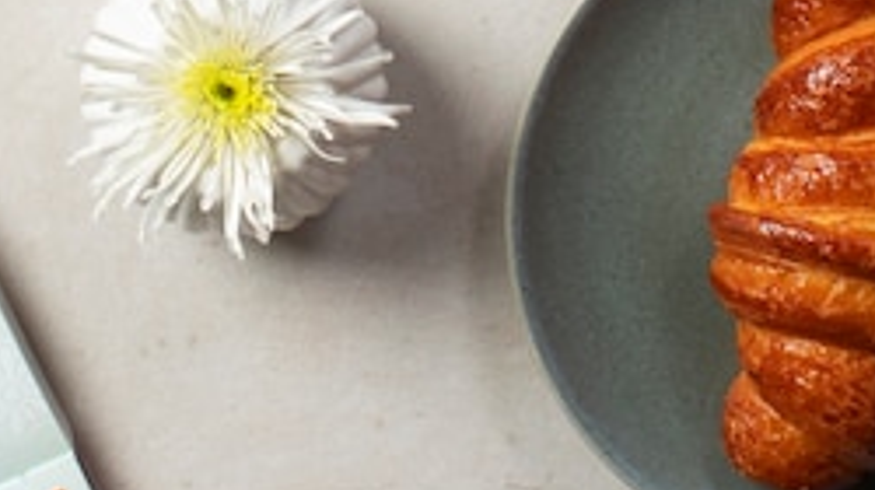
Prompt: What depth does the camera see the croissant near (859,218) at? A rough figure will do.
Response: 92 cm

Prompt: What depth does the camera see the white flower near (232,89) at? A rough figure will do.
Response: 92 cm

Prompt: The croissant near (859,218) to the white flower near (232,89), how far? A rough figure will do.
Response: 17 cm

